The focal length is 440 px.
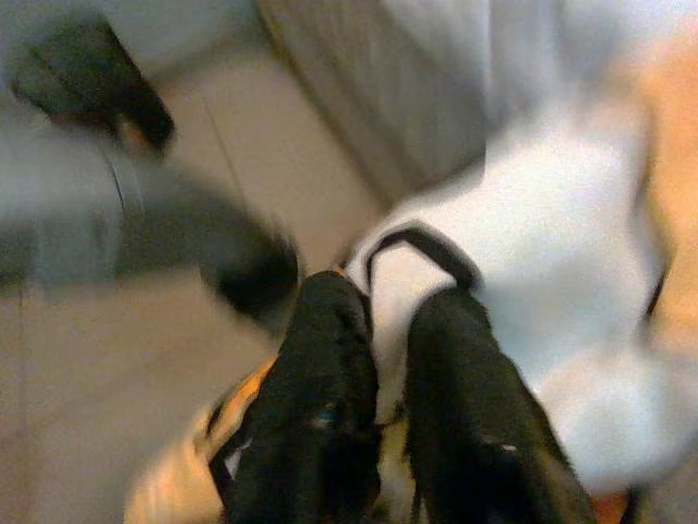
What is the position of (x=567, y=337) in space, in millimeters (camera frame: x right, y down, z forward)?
(49, 17, 97)

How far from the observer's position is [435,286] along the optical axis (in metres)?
0.08

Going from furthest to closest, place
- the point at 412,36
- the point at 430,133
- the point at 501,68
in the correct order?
the point at 430,133 > the point at 412,36 > the point at 501,68

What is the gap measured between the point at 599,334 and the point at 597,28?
17.2cm

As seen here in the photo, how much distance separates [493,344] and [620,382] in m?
0.05

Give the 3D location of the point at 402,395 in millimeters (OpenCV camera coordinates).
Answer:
(10, 25, 79)

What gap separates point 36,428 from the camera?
0.88 meters

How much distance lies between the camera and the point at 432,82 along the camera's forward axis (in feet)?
1.17

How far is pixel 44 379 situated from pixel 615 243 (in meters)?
1.08

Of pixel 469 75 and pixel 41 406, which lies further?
pixel 41 406

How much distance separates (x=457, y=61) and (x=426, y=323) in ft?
0.91

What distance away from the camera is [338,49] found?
1.898 feet

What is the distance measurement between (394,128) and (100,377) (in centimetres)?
75.8

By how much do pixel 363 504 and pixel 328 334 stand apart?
2.7 centimetres

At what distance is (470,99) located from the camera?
12.15 inches

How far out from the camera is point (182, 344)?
85.8 centimetres

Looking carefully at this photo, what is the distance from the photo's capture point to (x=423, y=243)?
87mm

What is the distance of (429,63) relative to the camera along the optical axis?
13.67 inches

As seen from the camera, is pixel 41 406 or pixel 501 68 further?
pixel 41 406

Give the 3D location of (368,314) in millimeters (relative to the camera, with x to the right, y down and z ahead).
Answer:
(4, 11, 83)

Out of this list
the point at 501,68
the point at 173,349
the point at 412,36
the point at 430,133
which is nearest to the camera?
the point at 501,68

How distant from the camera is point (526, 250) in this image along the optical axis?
0.304ft
